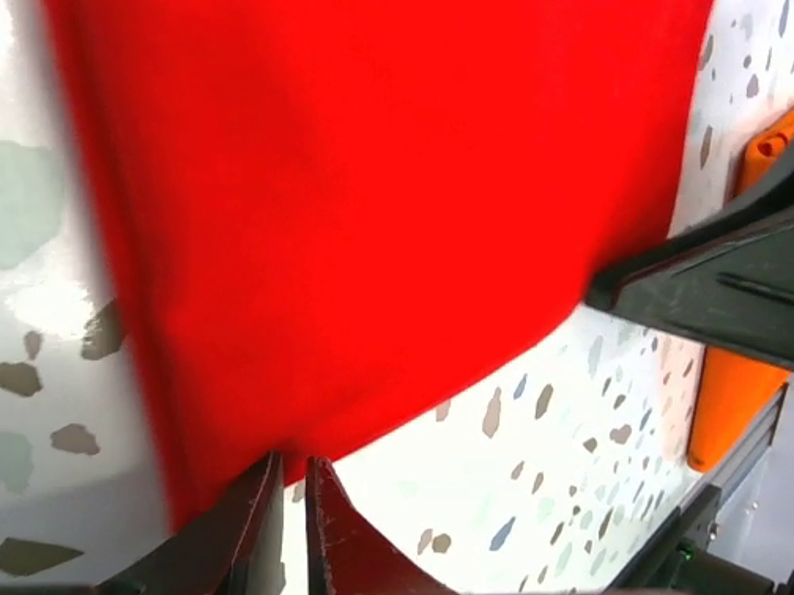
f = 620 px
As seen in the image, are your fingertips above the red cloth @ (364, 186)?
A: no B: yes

A

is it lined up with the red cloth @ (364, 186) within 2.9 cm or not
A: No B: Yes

A

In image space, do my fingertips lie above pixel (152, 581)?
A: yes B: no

A

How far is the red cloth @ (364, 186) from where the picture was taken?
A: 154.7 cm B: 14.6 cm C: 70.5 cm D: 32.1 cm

B

